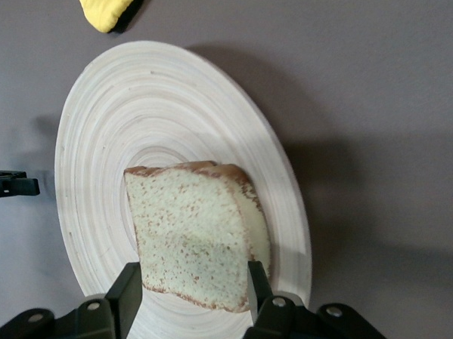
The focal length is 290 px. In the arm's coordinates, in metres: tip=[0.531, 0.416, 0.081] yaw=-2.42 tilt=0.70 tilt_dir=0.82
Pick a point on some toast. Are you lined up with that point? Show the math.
Toast: at (197, 236)
Where the gripper would land if lowered vertically: (229, 252)
Offset right in the picture ≈ -0.029 m
Offset up in the picture ≈ 0.004 m
Picture right, in the arm's axes = (cos(yaw), sin(yaw)) = (cos(-2.42), sin(-2.42)) = (-0.751, -0.661)
Picture up, in the arm's axes = (-sin(yaw), cos(yaw)) = (0.661, -0.751)
Move = offset right * picture right + offset up * picture up = -0.029 * (-0.751, -0.661) + 0.004 * (0.661, -0.751) = (0.024, 0.016) m
Target = tip + move = (0.531, 0.416) + (0.024, 0.016) = (0.555, 0.432) m
Distance to move = sqrt(0.024^2 + 0.016^2) = 0.029 m
Lined up (within 0.02 m)? 0.029 >= 0.02, so no
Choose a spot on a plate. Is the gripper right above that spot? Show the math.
Plate: at (121, 115)
Where the gripper would land if lowered vertically: (229, 252)
Offset right in the picture ≈ -0.133 m
Offset up in the picture ≈ 0.089 m
Picture right, in the arm's axes = (cos(yaw), sin(yaw)) = (cos(-2.42), sin(-2.42)) = (-0.751, -0.661)
Picture up, in the arm's axes = (-sin(yaw), cos(yaw)) = (0.661, -0.751)
Move = offset right * picture right + offset up * picture up = -0.133 * (-0.751, -0.661) + 0.089 * (0.661, -0.751) = (0.159, 0.021) m
Target = tip + move = (0.531, 0.416) + (0.159, 0.021) = (0.690, 0.437) m
Distance to move = sqrt(0.159^2 + 0.021^2) = 0.160 m
Lined up (within 0.02 m)? 0.160 >= 0.02, so no
